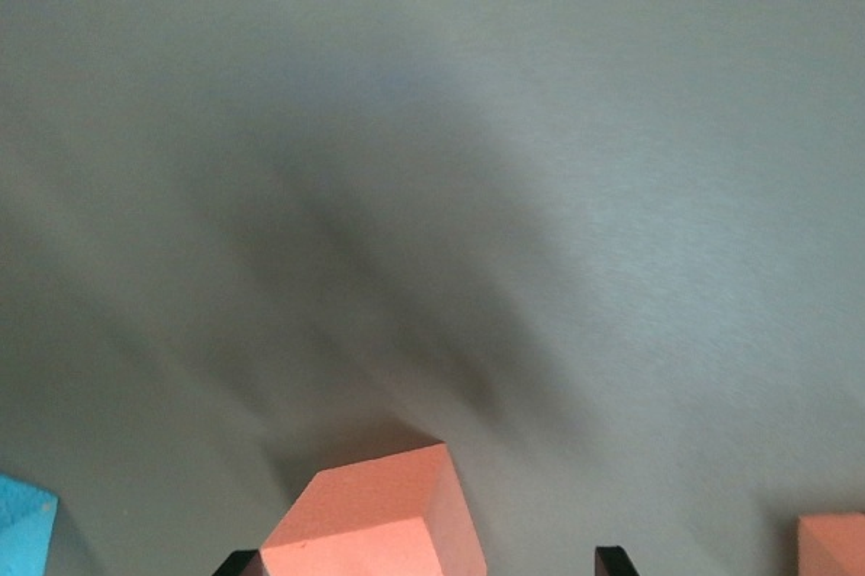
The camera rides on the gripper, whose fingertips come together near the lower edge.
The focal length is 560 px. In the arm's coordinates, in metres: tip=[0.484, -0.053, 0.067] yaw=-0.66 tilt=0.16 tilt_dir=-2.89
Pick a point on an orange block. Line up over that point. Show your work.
Orange block: pixel (375, 565)
Spot straight below the gripper: (444, 500)
Error right in the image ≈ -0.020 m
Error up in the image ≈ -0.015 m
Image right, in the arm's axes = (cos(yaw), sin(yaw)) = (cos(-0.66), sin(-0.66)) = (0.790, -0.613)
Image up, in the arm's axes = (-sin(yaw), cos(yaw)) = (0.613, 0.790)
Move = error right × image right + error up × image up = -0.020 × (0.790, -0.613) + (-0.015) × (0.613, 0.790) = (-0.025, 0.000) m
Target = tip + move = (0.484, -0.053) + (-0.025, 0.000) = (0.459, -0.053) m
Distance to move = √((-0.025)² + 0.000²) = 0.025 m
Lined up before moving (within 0.02 m)? 0.025 ≥ 0.02, so no
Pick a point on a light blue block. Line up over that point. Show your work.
Light blue block: pixel (26, 507)
Spot straight below the gripper: (444, 500)
Error right in the image ≈ -0.194 m
Error up in the image ≈ -0.029 m
Image right, in the arm's axes = (cos(yaw), sin(yaw)) = (cos(-0.66), sin(-0.66)) = (0.790, -0.613)
Image up, in the arm's axes = (-sin(yaw), cos(yaw)) = (0.613, 0.790)
Move = error right × image right + error up × image up = -0.194 × (0.790, -0.613) + (-0.029) × (0.613, 0.790) = (-0.171, 0.096) m
Target = tip + move = (0.484, -0.053) + (-0.171, 0.096) = (0.313, 0.043) m
Distance to move = √((-0.171)² + 0.096²) = 0.196 m
Lined up before moving (within 0.02 m)? 0.196 ≥ 0.02, so no
